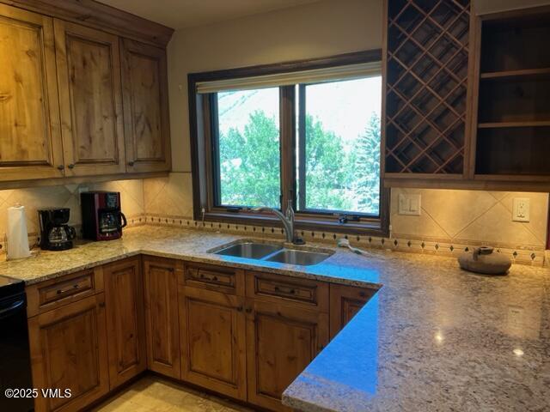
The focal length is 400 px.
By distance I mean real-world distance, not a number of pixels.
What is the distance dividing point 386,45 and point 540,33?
690mm

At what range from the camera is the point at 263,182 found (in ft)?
9.84

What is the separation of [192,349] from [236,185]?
1242 millimetres

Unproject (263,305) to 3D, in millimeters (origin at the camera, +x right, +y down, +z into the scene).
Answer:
(-65, 558, 2264)

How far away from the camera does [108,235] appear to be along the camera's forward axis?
2850 millimetres

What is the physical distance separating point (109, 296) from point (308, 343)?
1.24 m

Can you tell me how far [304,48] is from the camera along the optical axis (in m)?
2.62

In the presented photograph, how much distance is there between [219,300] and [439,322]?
1.35 m

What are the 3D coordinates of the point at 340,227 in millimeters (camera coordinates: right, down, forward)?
(427, 137, 2613)

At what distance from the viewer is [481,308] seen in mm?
1568

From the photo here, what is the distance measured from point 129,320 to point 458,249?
6.76ft

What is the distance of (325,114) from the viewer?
8.89 feet

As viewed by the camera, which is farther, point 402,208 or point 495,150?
point 402,208

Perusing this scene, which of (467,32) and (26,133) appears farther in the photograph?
(26,133)

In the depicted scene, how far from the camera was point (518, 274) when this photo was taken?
1976mm

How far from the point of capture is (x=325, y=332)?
2.09m

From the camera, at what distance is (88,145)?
103 inches

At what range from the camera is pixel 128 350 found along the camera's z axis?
2.60m

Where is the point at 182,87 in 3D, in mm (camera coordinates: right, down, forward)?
(-721, -929, 3141)

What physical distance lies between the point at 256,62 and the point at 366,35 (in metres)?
0.78

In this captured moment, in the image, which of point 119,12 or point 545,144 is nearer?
point 545,144

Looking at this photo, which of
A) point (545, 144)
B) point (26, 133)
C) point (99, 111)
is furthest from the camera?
point (99, 111)

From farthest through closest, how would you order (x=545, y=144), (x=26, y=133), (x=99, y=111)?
(x=99, y=111), (x=26, y=133), (x=545, y=144)
